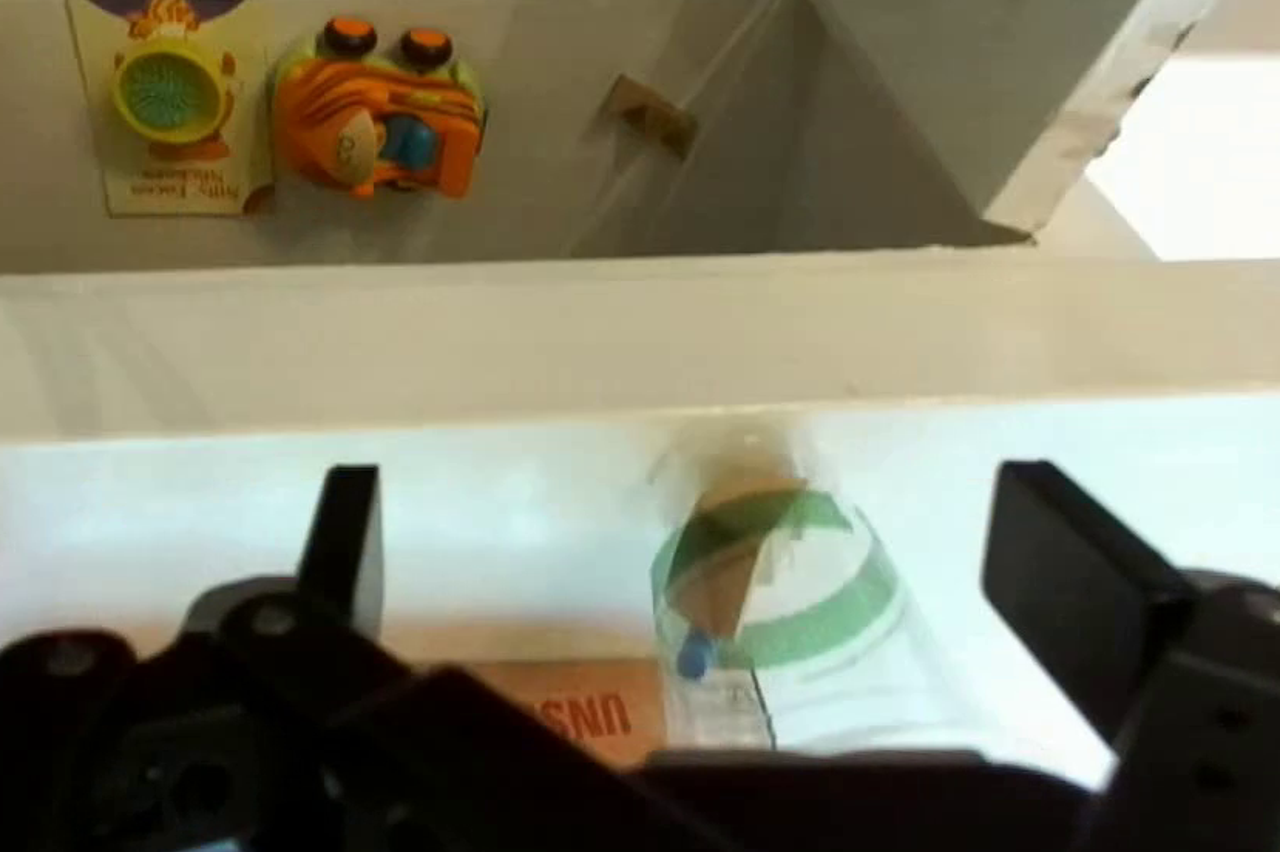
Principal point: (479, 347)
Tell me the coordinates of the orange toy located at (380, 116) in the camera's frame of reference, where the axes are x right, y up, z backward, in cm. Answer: (-5.6, 13.1, -63.2)
